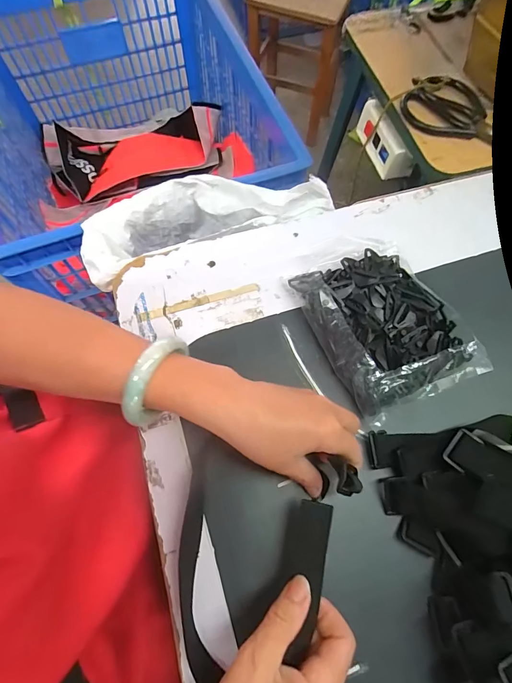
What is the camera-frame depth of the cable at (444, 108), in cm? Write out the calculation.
Opposite edges: (400, 101), (487, 114)
True span across the view ≈ 11.9 cm
Span in pixels = √((487 − 400)² + (114 − 101)²) = 88 px
Focal length ≈ 360 px
Depth = focal length × true span ÷ span in pixels = 360 × 11.9 ÷ 88 = 48.7 cm
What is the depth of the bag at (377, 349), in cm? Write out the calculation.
Opposite edges: (353, 253), (427, 397)
True span across the view ≈ 16.4 cm
Span in pixels = √((427 − 353)² + (397 − 253)²) = 162 px
Depth = focal length × true span ÷ span in pixels = 360 × 16.4 ÷ 162 = 36.4 cm
